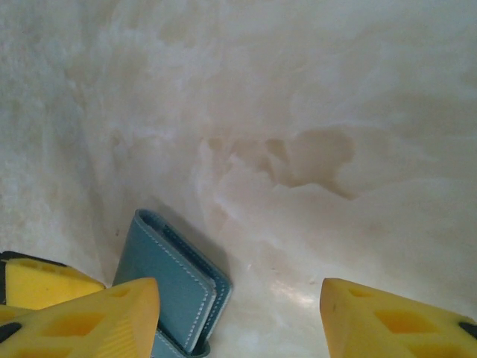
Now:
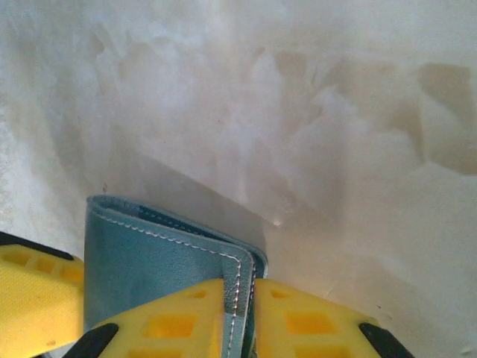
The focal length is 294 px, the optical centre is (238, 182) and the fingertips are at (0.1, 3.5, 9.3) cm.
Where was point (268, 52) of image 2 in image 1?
[205, 139]
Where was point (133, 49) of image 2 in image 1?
[136, 142]
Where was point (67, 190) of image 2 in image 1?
[90, 241]
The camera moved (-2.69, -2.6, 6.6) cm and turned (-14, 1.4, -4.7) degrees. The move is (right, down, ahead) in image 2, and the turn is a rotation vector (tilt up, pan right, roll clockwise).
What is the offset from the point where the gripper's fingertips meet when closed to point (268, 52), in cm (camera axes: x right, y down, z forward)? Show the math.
In image 1: (205, 139)
Lens distortion: small
Corrected for the turn = (205, 139) rotated by (14, -1.4, 4.7) degrees = (202, 58)
Parallax in x = 202 - 268 = -66 px
Pixels from centre = 202 - 238 = -36 px
Depth = (focal length * move right - pixels from centre * move ahead) / parallax = (294 * (-2.69) - (-36) * 6.6) / (-66) = (-790.86 - (-237.6)) / (-66) = -553.26 / (-66) = 8.4 cm
Right of the camera = (x - centre x) * depth / focal length = (268 - 238) * 8.4 / 294 = 0.9 cm
Down from the camera = (y - centre y) * depth / focal length = (52 - 182) * 8.4 / 294 = -3.7 cm
Offset = (right, down, depth) - fingertips = (0.9, -3.7, 8.4) - (0.1, 3.5, 9.3) = (0.8, -7.2, -0.9) cm
Would the fingertips close on that exact spot? no
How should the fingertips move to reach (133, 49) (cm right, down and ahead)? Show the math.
In image 1: (136, 142)
Lens distortion: small
Corrected for the turn = (136, 142) rotated by (14, -1.4, 4.7) degrees = (127, 55)
Parallax in x = 127 - 133 = -6 px, too small to triangulate
Depth by eye ~ 11.6 cm
Right of the camera = (x - centre x) * depth / focal length = (133 - 238) * 11.6 / 294 = -4.1 cm
Down from the camera = (y - centre y) * depth / focal length = (49 - 182) * 11.6 / 294 = -5.2 cm
Offset = (right, down, depth) - fingertips = (-4.1, -5.2, 11.6) - (0.1, 3.5, 9.3) = (-4.2, -8.7, 2.3) cm
Would the fingertips close on that exact spot? no
